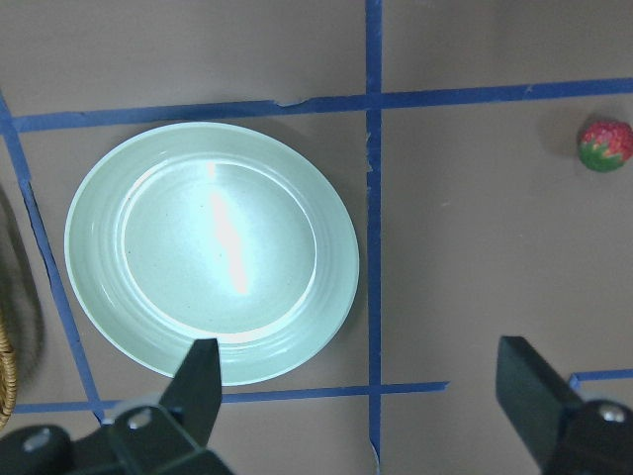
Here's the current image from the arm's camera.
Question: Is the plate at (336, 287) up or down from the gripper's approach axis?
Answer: down

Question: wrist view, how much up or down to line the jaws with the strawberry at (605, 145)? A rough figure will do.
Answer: up by 7 cm

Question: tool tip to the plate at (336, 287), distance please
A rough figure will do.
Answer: 17 cm

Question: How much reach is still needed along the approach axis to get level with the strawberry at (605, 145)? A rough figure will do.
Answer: 15 cm

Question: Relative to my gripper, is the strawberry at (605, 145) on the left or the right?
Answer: right

